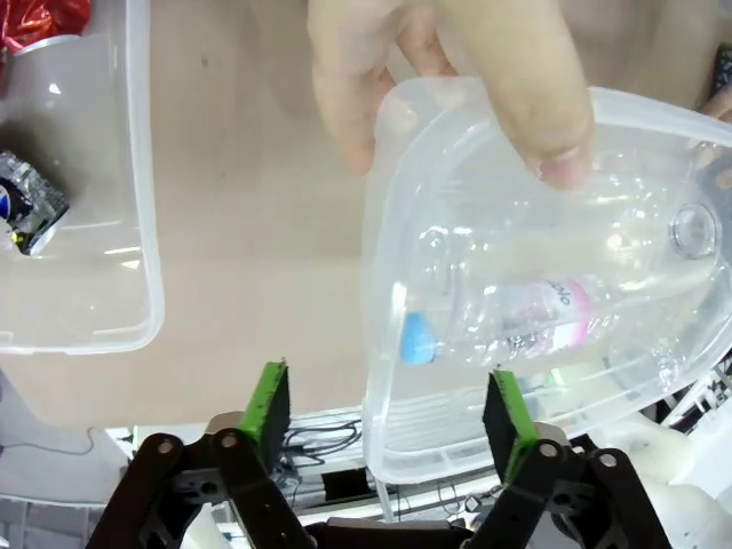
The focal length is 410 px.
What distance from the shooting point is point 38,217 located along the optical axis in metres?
0.24

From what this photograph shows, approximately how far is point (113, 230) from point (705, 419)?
6.913 feet

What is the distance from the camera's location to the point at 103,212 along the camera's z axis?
0.29 meters

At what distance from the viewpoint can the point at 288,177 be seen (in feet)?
1.06

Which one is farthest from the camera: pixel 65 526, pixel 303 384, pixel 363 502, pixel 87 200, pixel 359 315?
pixel 65 526

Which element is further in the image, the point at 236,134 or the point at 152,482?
the point at 236,134

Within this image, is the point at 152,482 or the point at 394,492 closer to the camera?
the point at 152,482

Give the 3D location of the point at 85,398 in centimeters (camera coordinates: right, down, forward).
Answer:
(-35.0, 14.7, 41.9)

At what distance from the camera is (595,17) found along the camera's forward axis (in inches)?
11.05

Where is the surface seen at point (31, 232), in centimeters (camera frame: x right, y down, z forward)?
(-26.3, -3.7, 24.9)

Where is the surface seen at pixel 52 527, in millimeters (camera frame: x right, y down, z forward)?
(-2347, 1850, 2025)

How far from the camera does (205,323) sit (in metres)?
0.39

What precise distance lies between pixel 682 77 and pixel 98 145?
587 millimetres

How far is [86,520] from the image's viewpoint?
2148 millimetres

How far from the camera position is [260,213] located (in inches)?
13.23

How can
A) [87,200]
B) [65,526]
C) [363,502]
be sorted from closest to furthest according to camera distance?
[87,200]
[363,502]
[65,526]

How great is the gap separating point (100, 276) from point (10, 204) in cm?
11.8

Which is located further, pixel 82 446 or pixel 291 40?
pixel 82 446

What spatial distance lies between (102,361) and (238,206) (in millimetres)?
250

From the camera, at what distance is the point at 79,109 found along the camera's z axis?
0.24 meters

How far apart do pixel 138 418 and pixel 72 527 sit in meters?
2.96

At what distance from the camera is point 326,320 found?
0.43 m

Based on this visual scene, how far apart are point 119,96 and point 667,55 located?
1.711 feet
